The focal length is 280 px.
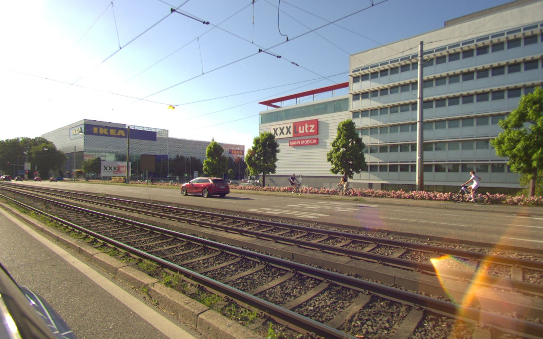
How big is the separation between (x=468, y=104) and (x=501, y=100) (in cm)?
388

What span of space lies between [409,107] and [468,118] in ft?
29.0

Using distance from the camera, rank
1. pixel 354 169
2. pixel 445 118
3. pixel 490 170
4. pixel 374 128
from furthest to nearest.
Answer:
pixel 374 128
pixel 445 118
pixel 490 170
pixel 354 169

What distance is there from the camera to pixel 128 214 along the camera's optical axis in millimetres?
11438

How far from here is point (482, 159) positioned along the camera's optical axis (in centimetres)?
4145

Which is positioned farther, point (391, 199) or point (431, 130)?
point (431, 130)

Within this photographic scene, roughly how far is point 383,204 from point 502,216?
6.13 meters

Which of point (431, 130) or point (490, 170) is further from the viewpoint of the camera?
point (431, 130)

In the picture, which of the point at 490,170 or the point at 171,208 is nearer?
the point at 171,208

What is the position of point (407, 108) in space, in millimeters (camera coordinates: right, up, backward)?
(24296, 10094, -49001)

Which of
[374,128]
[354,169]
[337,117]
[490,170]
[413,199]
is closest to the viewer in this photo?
[413,199]

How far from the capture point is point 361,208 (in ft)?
50.4

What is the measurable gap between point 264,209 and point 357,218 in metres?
4.82

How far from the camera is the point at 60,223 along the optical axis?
980cm

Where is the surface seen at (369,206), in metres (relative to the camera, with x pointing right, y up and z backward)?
(5.95, -2.17, -16.40)

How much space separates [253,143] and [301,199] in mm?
14046

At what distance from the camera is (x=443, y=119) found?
44.1 meters

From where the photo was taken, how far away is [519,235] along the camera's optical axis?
318 inches

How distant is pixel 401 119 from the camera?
49.3 meters

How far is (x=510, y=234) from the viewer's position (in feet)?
27.2

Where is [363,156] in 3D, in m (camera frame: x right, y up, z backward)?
(8.26, 1.04, -24.25)

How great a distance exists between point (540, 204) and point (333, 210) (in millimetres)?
11883

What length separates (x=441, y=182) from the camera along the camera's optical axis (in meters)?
44.9
